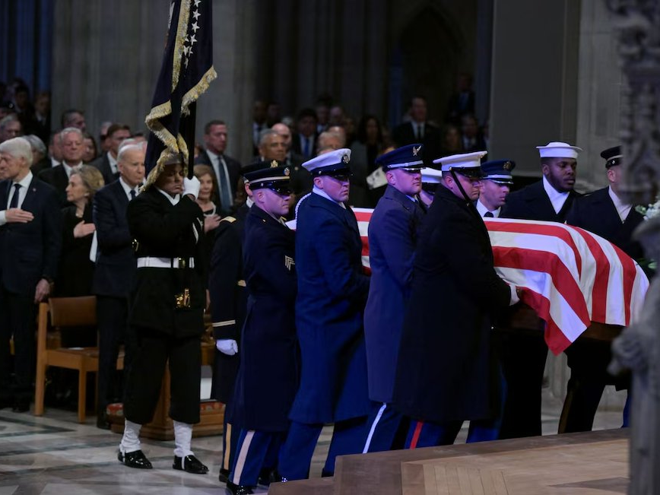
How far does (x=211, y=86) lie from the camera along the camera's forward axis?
100 ft

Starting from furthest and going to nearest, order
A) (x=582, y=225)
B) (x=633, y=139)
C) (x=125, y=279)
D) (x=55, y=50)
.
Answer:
(x=55, y=50) > (x=125, y=279) > (x=582, y=225) > (x=633, y=139)

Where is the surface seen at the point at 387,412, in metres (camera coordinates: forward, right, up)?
(13.12, 0.27, -0.79)

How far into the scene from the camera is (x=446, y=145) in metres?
27.9

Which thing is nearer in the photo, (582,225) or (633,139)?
(633,139)

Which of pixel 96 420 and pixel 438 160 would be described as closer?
pixel 438 160

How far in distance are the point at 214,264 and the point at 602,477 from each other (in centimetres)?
611

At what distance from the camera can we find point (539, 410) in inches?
587

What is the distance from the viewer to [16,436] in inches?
684

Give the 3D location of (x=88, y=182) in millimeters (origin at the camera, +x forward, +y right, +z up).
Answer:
(19523, -1719, 460)

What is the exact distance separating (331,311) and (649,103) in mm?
7589

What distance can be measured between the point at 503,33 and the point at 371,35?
726 inches

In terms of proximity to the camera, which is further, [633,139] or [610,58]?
[610,58]

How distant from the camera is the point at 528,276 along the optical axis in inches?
511

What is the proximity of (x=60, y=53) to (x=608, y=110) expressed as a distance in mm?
16254

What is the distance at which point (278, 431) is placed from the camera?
13.6 metres

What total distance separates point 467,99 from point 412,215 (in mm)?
21777

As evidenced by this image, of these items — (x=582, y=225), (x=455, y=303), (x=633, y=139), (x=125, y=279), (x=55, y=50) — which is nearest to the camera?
(x=633, y=139)

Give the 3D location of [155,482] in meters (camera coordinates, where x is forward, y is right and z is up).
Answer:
(14.64, -0.93, -1.25)

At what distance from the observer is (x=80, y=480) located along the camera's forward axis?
1462cm

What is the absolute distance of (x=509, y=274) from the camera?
1315 cm

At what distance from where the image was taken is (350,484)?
9320 millimetres

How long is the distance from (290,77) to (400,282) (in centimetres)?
2772
